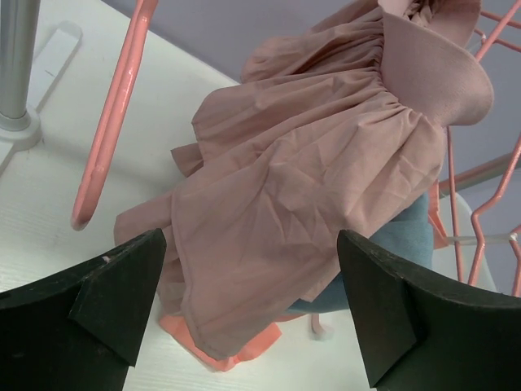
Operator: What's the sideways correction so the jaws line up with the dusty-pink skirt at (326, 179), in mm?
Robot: Right: 43 mm.
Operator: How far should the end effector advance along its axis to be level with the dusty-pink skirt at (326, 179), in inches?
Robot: ~1.8 in.
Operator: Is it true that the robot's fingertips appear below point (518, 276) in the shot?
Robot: No.
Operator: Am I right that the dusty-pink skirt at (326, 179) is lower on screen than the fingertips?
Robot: No.
